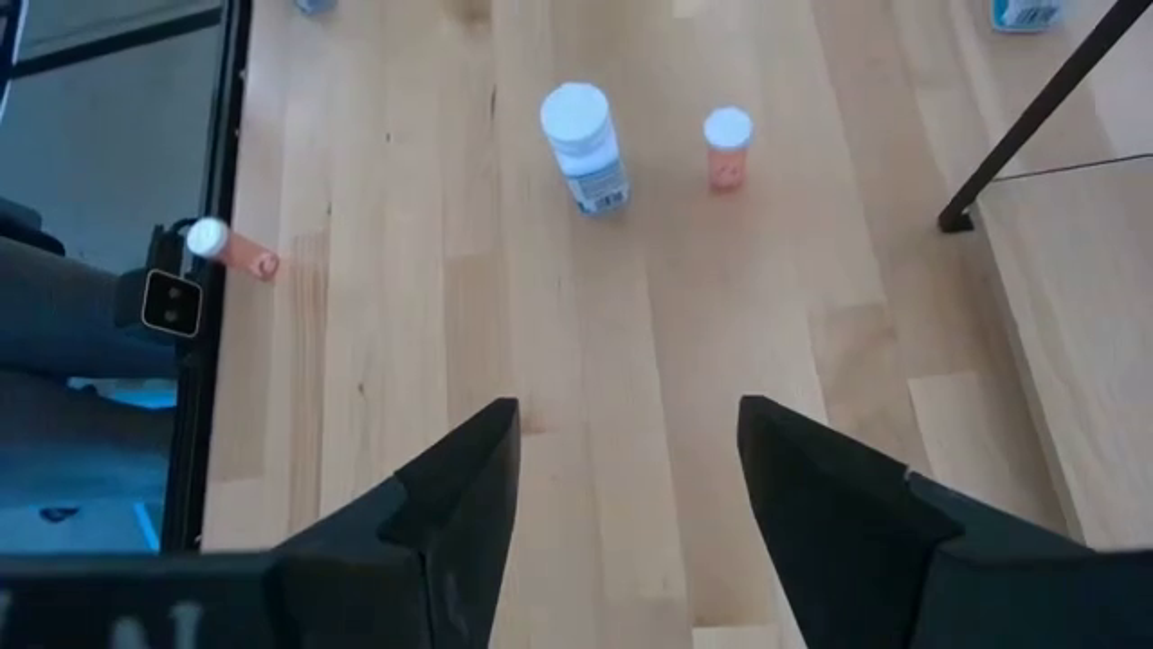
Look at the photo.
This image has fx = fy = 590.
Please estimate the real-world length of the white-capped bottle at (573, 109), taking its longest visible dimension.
8.9 centimeters
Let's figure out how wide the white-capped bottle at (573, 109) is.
3.6 centimeters
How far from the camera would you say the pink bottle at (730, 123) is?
33.3 centimeters
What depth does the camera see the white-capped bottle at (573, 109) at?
33.3 centimeters
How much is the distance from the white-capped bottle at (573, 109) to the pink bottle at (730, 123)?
9.0 centimeters
